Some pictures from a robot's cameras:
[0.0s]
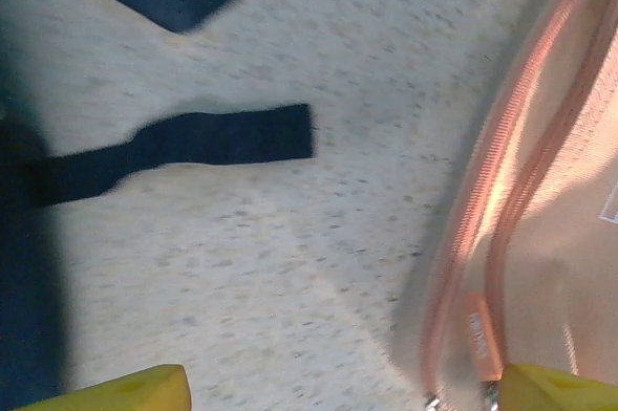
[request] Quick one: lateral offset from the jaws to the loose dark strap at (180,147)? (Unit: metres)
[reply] Around 0.076 m to the left.
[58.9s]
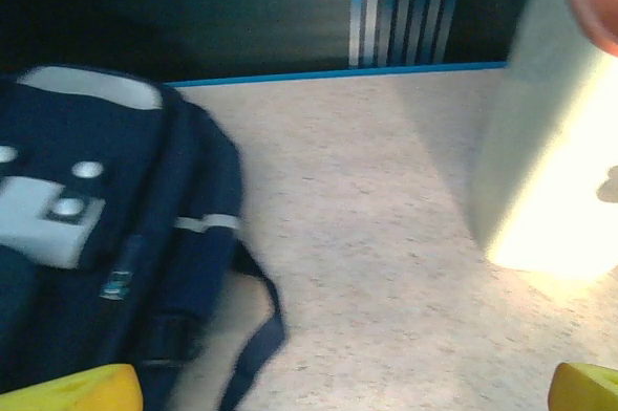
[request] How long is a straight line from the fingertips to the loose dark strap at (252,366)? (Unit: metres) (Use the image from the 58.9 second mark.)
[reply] Approximately 0.214 m.
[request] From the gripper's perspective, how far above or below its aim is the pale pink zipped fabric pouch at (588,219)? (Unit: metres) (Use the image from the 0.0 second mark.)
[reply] Approximately 0.006 m up.
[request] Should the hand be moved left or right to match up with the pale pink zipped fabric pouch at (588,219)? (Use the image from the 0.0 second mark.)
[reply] That's right.
